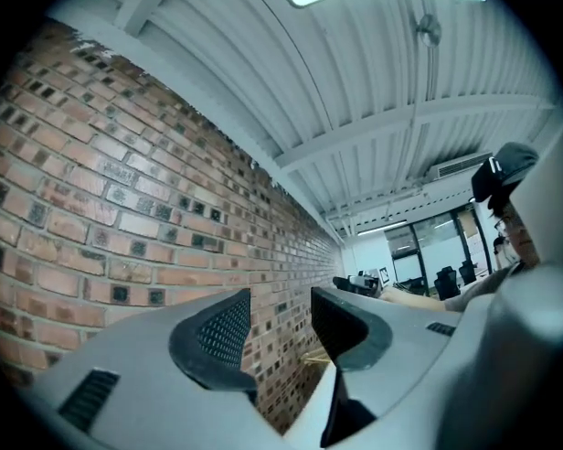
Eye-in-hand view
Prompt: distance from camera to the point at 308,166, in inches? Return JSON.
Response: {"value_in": 63.1}

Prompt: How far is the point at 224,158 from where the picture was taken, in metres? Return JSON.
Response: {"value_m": 0.632}

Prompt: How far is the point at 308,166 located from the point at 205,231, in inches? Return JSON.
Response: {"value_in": 58.9}

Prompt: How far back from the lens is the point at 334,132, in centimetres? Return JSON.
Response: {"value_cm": 113.1}

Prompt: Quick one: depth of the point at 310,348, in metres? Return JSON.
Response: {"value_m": 0.886}

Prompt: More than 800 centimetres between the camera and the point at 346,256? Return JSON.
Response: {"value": false}

